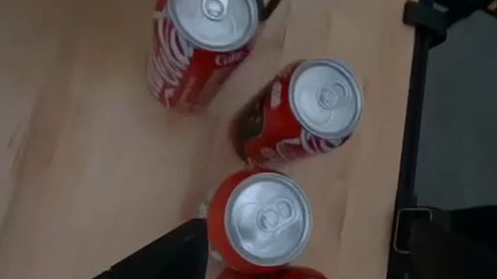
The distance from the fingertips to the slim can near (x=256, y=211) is 130 mm.
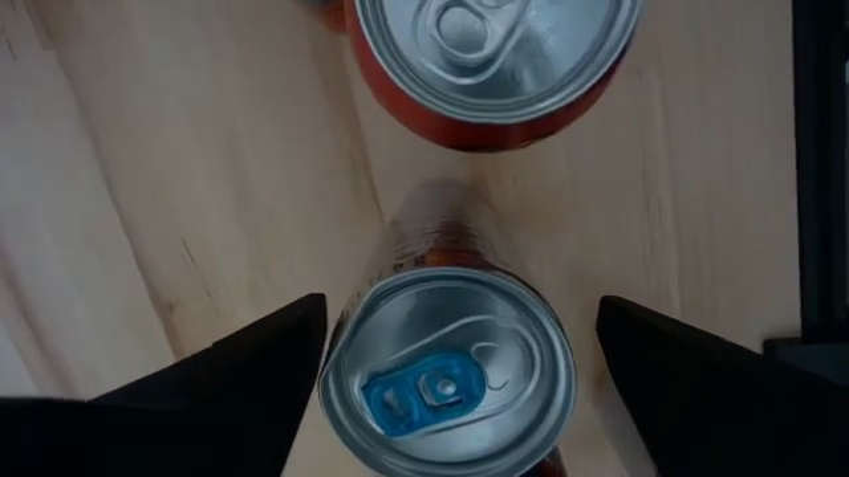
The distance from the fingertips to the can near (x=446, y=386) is 26 mm.
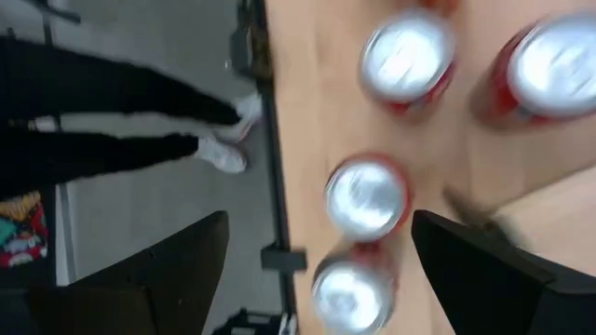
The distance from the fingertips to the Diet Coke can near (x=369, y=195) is 104 mm.
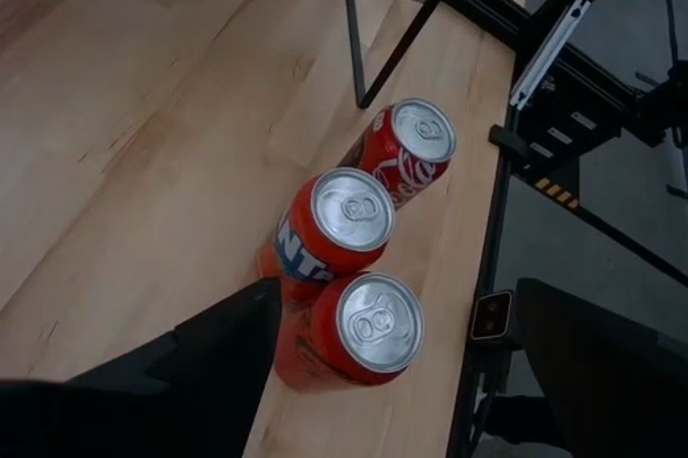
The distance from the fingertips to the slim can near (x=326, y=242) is 135 mm.
